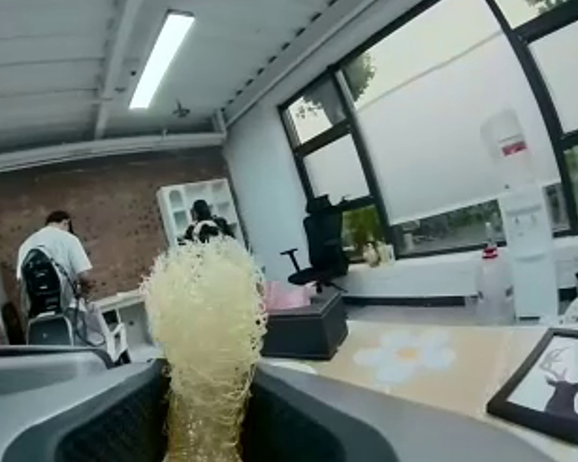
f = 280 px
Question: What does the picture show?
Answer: A gripper holds a pale yellow, fibrous mesh object in a room with a brick wall, big windows, an office chair and a water dispenser, with a person in a white top at the left.

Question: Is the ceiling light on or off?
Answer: The ceiling light is on.

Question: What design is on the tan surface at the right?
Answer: It has a pale flower shape on it.

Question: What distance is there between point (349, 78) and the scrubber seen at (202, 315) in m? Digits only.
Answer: 3.46

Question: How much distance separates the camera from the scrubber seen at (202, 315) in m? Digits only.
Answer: 0.08

